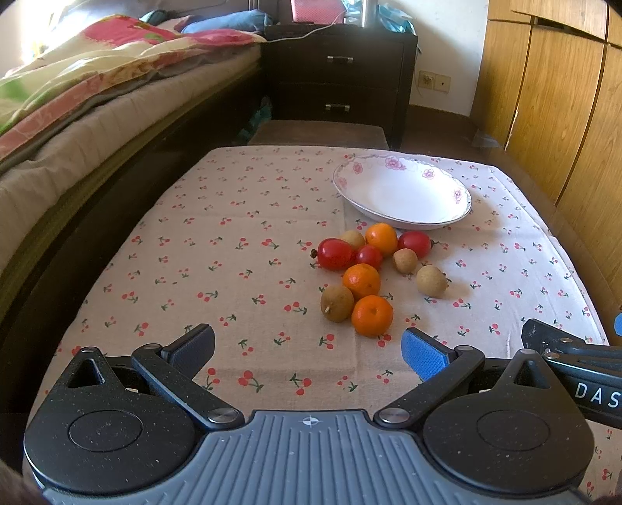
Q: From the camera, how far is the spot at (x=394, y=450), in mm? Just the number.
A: 49
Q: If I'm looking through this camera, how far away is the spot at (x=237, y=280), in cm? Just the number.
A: 26.9
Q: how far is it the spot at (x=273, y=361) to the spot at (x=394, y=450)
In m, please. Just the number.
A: 0.173
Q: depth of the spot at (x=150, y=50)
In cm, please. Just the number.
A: 35.9
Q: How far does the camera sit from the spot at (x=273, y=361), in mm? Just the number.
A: 212
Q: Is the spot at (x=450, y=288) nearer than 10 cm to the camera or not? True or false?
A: False.
